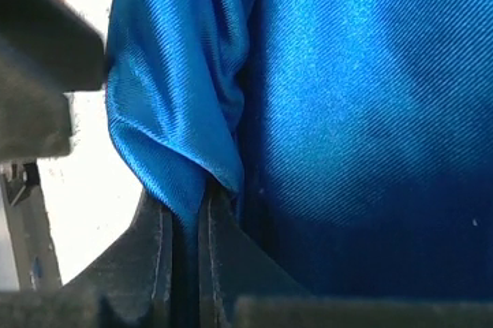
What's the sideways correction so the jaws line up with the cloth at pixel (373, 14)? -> Right by 3.6 centimeters
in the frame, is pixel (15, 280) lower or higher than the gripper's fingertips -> Lower
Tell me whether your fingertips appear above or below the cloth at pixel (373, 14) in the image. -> Below
